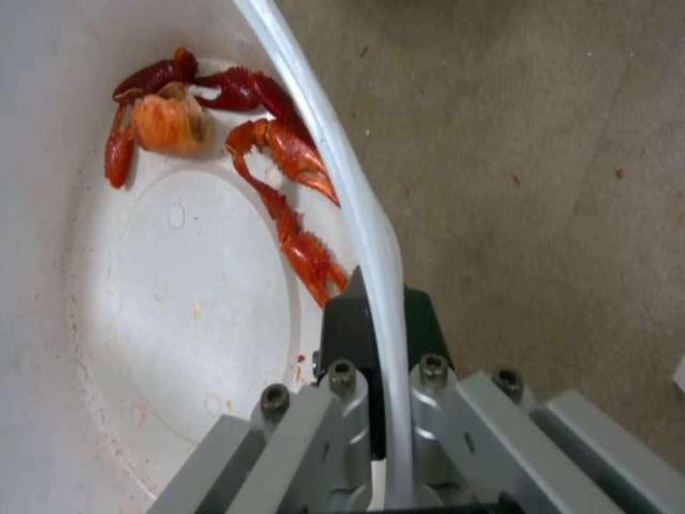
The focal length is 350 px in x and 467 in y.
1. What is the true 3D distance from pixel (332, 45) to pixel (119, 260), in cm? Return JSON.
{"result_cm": 64.2}
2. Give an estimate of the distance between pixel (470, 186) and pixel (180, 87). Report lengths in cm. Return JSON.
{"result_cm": 60.6}
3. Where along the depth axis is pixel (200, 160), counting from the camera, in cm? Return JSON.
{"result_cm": 17.5}
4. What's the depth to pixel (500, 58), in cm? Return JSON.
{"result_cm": 63.4}
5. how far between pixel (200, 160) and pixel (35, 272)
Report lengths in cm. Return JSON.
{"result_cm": 10.2}
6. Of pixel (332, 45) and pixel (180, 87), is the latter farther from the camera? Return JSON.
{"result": false}
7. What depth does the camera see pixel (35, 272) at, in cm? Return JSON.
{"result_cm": 18.4}
